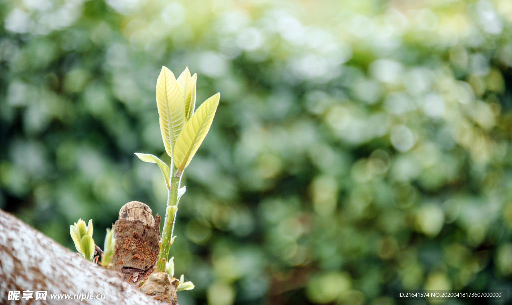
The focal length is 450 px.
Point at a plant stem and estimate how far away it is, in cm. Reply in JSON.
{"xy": [169, 222], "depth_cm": 28.3}
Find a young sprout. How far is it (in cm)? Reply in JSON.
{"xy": [178, 139], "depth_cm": 28.3}
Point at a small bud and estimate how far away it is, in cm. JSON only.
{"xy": [108, 248], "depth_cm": 25.1}
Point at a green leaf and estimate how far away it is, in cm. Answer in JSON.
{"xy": [170, 108], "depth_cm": 29.0}
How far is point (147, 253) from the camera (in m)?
0.301
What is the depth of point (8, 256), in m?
0.227
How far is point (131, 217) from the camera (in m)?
0.299
